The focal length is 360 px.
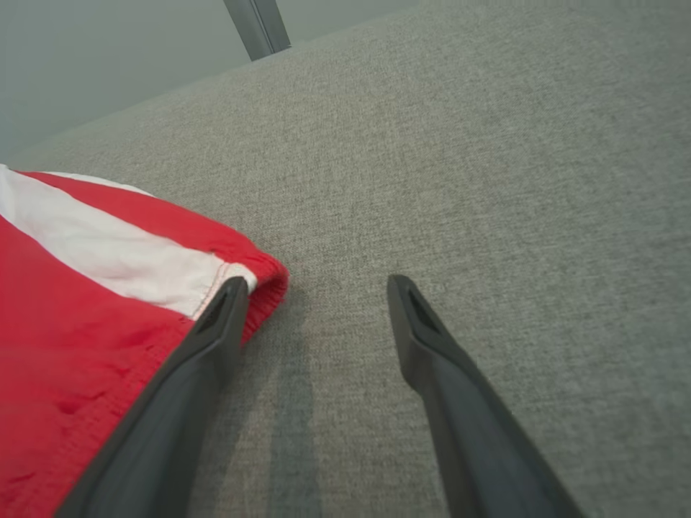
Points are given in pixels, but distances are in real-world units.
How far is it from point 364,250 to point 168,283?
0.272 feet

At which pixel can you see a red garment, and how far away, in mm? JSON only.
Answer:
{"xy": [23, 346], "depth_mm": 142}

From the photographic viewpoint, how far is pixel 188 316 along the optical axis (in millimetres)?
134

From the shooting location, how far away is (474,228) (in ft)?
0.426

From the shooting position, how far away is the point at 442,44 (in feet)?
0.674

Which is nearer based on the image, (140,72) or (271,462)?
(271,462)

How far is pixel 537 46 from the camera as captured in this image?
0.185m

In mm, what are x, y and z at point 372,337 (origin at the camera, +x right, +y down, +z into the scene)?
(8, 25, 115)

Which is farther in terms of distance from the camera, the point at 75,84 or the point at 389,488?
the point at 75,84

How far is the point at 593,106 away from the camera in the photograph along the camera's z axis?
0.152 m

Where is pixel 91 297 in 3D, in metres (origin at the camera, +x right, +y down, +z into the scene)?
(-0.117, 0.018, 0.150)

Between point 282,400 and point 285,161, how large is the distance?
0.367 ft

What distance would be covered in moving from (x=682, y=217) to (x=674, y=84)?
0.072 metres

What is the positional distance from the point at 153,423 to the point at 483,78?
19.5cm

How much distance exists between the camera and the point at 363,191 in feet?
0.492

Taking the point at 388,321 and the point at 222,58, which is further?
the point at 222,58

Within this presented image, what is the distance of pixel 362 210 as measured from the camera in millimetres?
144

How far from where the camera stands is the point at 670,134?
13.6 centimetres
